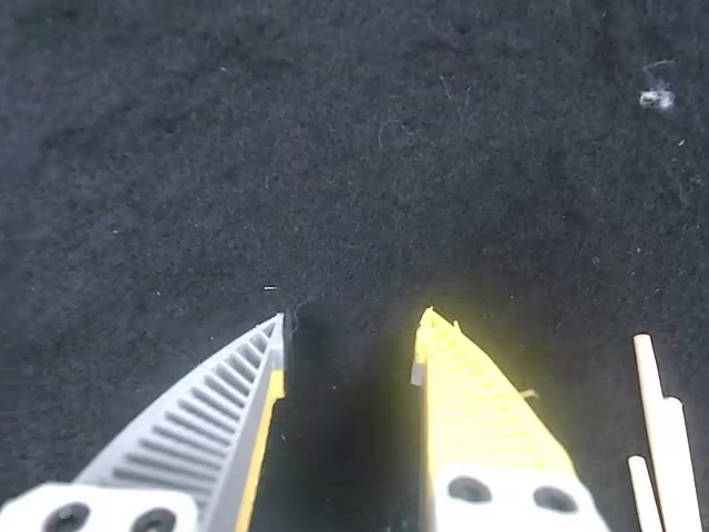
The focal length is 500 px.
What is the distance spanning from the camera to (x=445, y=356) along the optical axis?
10.9 centimetres

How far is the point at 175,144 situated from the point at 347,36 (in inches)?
1.96

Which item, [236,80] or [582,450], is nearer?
[236,80]

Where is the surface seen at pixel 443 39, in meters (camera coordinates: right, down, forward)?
(0.026, -0.056, 0.129)

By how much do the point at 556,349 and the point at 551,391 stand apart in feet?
0.041

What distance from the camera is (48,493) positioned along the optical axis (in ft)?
0.226

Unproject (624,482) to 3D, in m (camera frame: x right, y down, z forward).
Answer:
(0.087, 0.069, 0.156)

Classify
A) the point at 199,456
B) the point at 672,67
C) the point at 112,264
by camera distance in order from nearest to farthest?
the point at 199,456, the point at 112,264, the point at 672,67

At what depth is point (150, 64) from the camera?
0.385 feet

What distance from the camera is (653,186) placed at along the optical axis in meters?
0.146

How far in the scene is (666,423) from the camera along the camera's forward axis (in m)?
0.155

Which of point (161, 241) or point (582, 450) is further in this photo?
point (582, 450)

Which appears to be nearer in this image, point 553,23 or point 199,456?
point 199,456

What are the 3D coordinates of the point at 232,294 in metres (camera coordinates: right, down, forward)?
(-0.028, 0.009, 0.127)

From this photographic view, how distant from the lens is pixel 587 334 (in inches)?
5.82

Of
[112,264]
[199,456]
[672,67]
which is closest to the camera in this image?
[199,456]

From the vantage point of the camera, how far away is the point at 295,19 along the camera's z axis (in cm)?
12.2

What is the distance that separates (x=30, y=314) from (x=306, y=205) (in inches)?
2.77

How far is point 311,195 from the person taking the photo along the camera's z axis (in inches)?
5.04

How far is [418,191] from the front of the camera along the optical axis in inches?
5.25

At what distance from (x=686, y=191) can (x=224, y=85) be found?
0.134 metres

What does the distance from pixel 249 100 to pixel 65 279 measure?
0.201ft

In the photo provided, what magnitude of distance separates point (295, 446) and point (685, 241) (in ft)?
0.421
